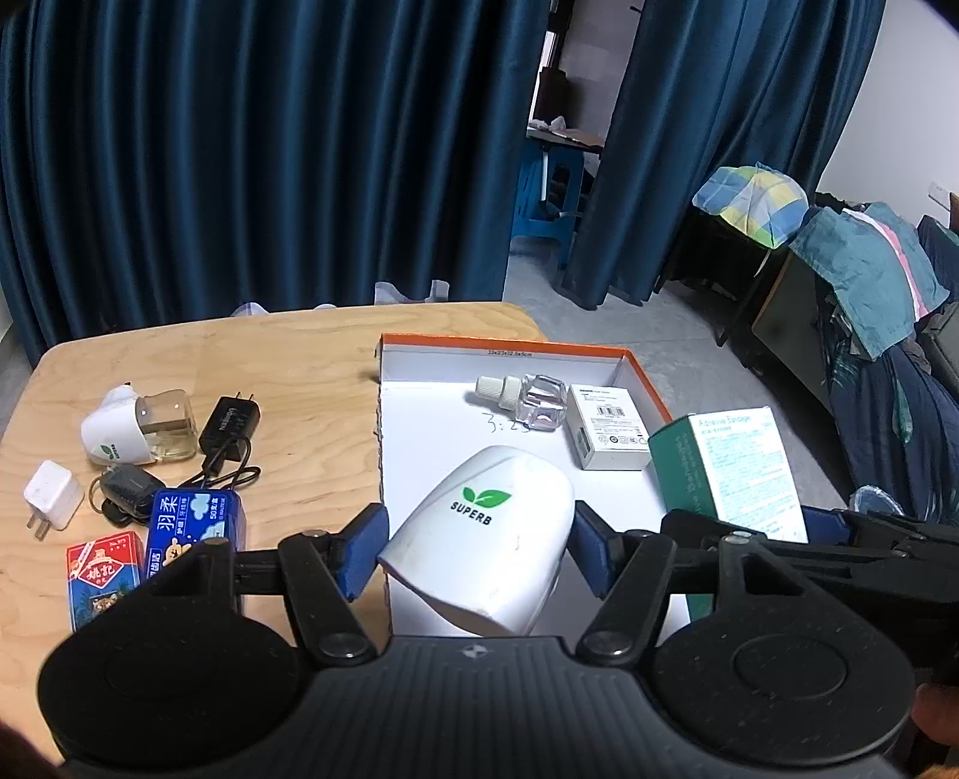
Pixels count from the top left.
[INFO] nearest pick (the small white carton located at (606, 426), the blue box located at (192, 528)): blue box
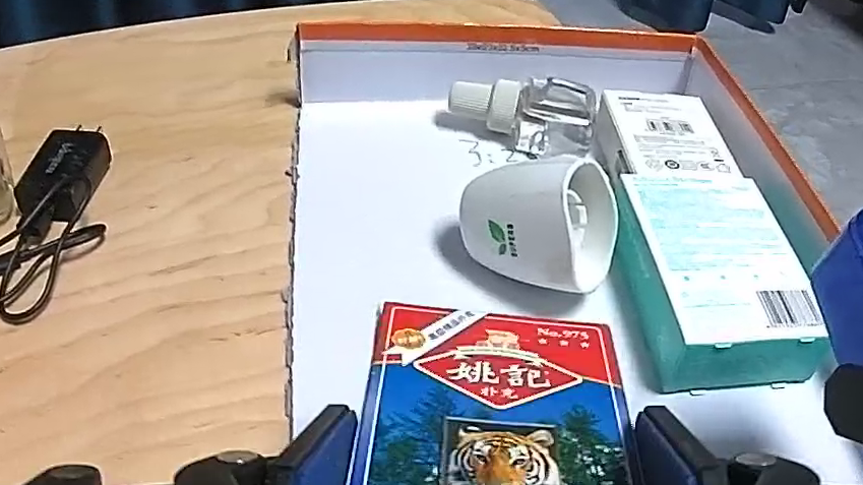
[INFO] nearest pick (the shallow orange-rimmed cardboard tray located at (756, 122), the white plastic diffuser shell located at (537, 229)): white plastic diffuser shell
